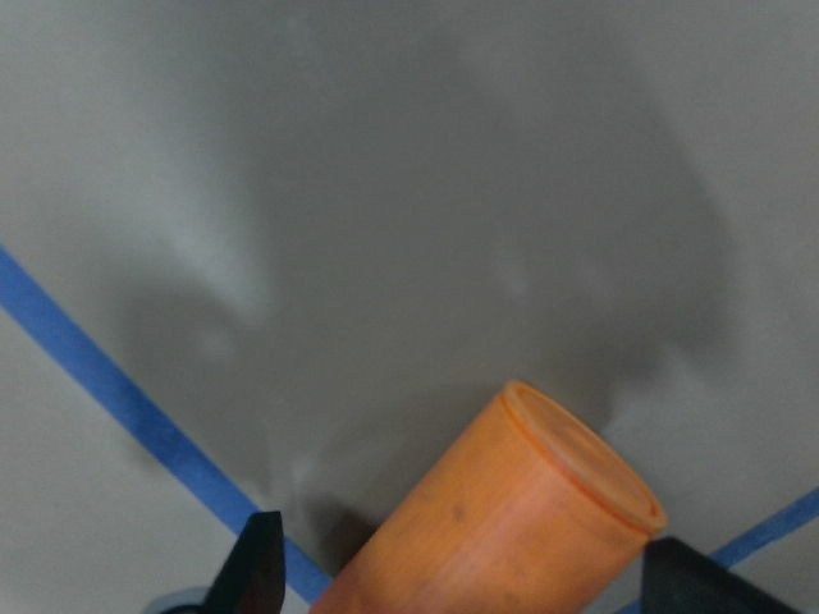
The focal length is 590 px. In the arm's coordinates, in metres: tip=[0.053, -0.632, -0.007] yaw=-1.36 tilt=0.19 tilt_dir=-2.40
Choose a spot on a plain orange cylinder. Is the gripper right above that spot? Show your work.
Plain orange cylinder: at (530, 514)
Where the gripper would land: (457, 516)
Offset right in the image ≈ 0.007 m
Offset up in the image ≈ 0.028 m
Image right, in the arm's axes = (cos(yaw), sin(yaw)) = (cos(-1.36), sin(-1.36)) = (0.209, -0.978)
Image up, in the arm's axes = (-sin(yaw), cos(yaw)) = (0.978, 0.209)
Move = offset right * image right + offset up * image up = 0.007 * (0.209, -0.978) + 0.028 * (0.978, 0.209) = (0.029, -0.001) m
Goal = tip + move = (0.053, -0.632) + (0.029, -0.001) = (0.082, -0.633) m
Length of the move = sqrt(0.029^2 + (-0.001)^2) = 0.029 m
Lined up (within 0.02 m)? 0.029 >= 0.02, so no
